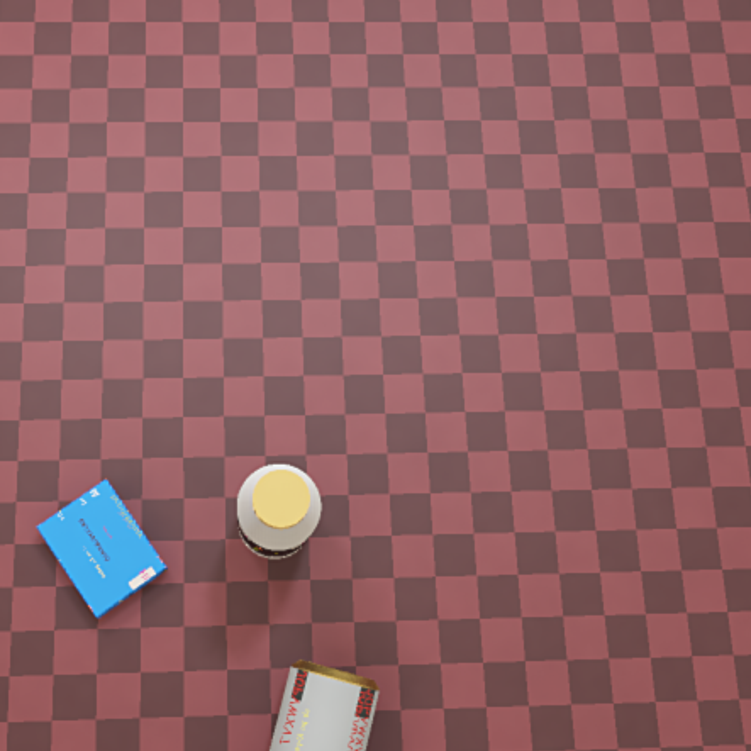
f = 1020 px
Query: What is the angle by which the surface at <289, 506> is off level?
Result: around 0 deg
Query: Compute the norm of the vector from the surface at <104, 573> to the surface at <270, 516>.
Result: around 144 millimeters
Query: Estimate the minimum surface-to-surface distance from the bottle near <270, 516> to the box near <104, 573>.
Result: around 49 millimeters
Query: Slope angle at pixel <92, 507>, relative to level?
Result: around 0 deg
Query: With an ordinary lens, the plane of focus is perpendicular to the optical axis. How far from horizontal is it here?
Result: around 16 deg
